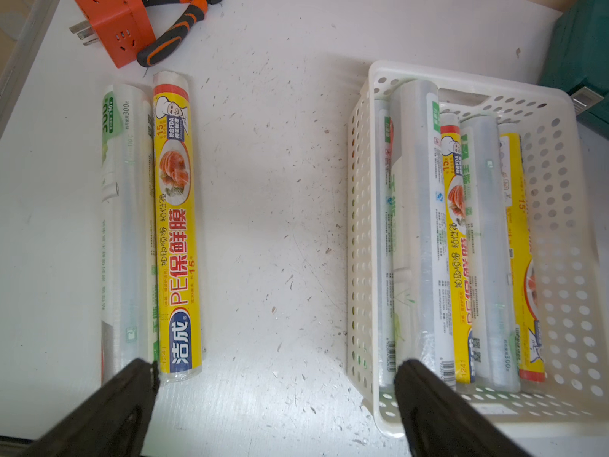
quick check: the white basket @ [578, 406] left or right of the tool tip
Right
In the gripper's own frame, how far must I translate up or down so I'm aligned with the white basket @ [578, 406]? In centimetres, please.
Down: 18.1 cm
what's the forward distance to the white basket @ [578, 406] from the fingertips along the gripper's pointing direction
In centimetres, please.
~9.1 cm
